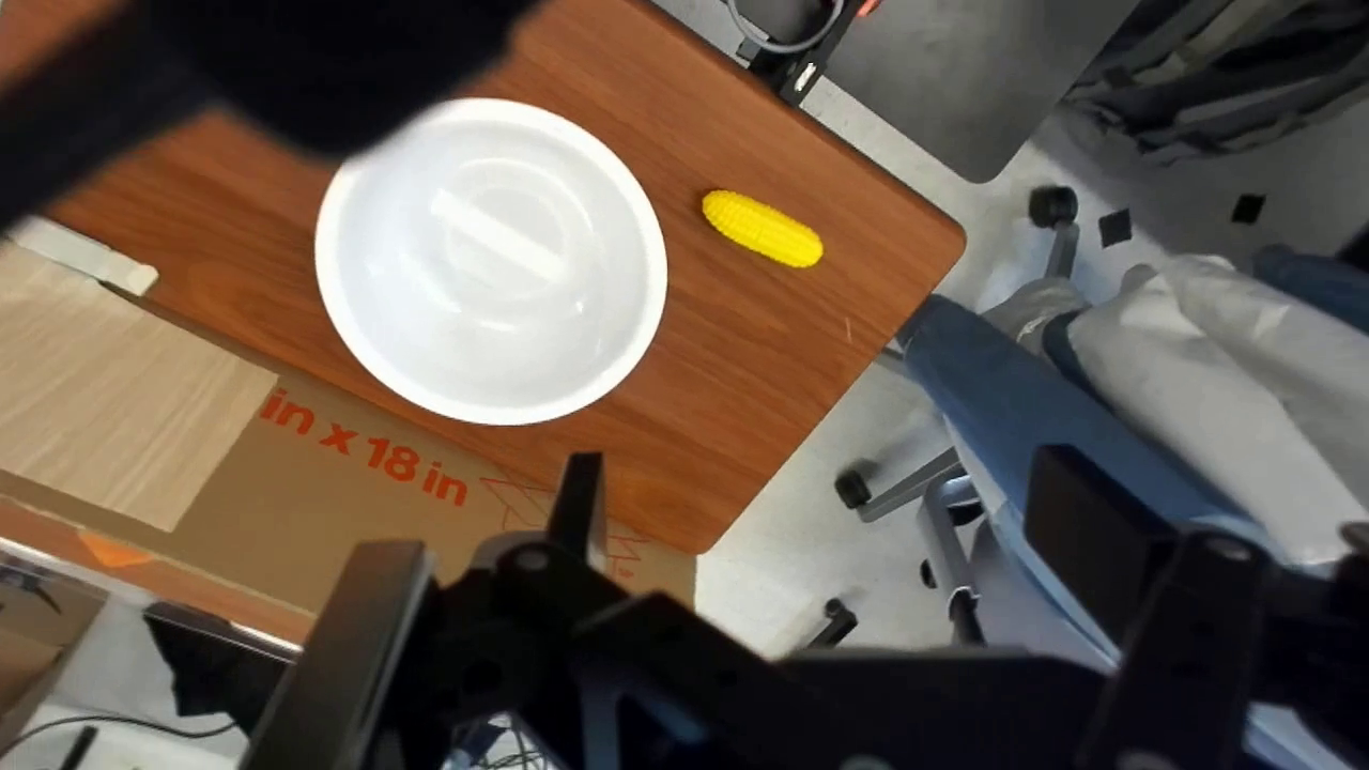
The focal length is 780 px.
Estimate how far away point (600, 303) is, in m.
0.550
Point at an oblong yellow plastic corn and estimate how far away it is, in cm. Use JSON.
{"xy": [757, 228], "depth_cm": 52.0}
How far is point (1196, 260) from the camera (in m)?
0.994
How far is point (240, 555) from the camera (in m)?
0.474
